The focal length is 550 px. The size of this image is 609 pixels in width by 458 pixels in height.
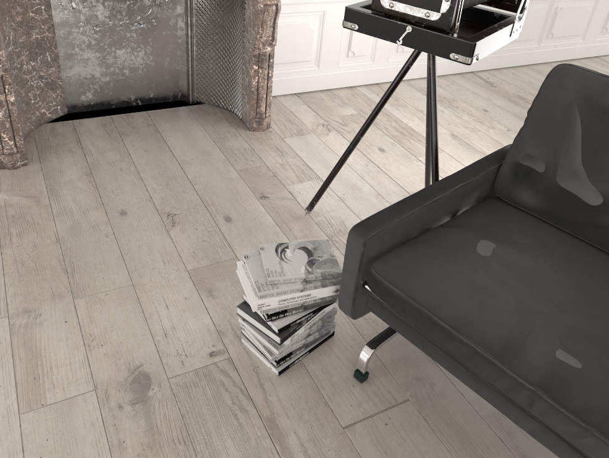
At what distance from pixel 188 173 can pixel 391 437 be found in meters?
1.67

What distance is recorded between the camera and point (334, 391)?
6.11 feet

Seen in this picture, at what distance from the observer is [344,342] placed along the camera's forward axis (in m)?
2.03

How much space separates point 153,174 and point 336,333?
4.38 ft

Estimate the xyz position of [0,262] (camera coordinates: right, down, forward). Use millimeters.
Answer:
(-1202, 131, 2197)

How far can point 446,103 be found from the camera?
12.8 ft

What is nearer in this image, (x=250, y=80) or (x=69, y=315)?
(x=69, y=315)

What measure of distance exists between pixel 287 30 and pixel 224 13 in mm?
494

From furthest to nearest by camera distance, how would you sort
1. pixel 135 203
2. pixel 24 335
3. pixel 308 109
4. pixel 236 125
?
1. pixel 308 109
2. pixel 236 125
3. pixel 135 203
4. pixel 24 335

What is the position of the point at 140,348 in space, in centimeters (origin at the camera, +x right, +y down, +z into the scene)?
(-56, 41, 193)

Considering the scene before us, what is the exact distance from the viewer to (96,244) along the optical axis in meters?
2.33

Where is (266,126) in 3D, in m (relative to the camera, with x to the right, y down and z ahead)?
(-0.23, -0.62, 3.31)

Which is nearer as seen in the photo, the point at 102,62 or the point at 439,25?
the point at 439,25

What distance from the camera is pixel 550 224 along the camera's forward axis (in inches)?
74.4

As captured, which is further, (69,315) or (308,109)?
(308,109)

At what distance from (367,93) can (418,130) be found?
61 centimetres

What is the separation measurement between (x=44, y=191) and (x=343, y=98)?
2064mm

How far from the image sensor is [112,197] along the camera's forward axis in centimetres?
262

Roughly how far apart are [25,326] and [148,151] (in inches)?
50.5

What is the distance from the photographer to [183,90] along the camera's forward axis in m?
3.51

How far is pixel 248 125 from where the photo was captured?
3.30m

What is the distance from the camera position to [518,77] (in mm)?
4480

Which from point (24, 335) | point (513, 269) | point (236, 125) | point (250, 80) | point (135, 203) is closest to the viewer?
point (513, 269)
